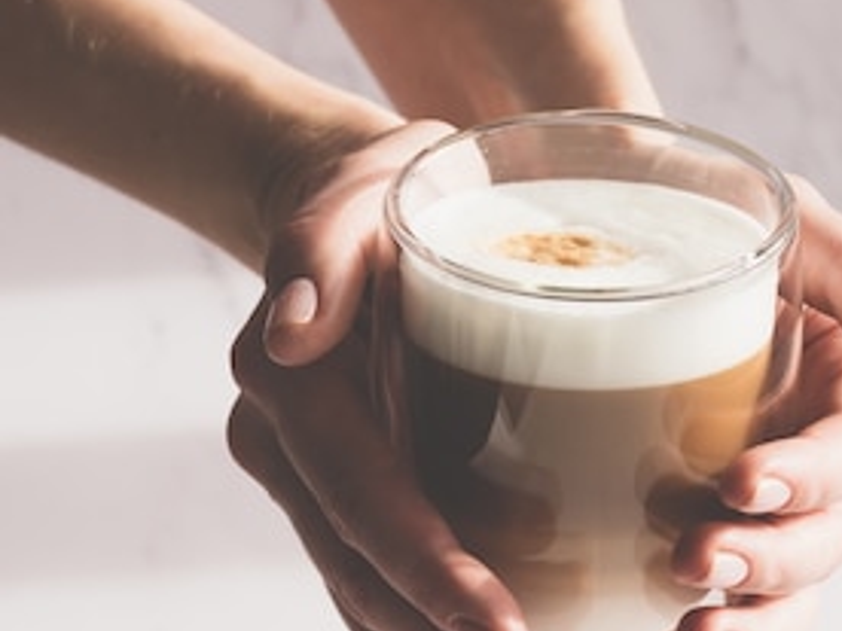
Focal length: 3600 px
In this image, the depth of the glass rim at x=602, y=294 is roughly 71 cm.
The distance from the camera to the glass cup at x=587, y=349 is 72 cm.
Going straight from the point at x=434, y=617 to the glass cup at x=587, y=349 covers 7 cm.
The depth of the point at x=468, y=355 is 73 cm.
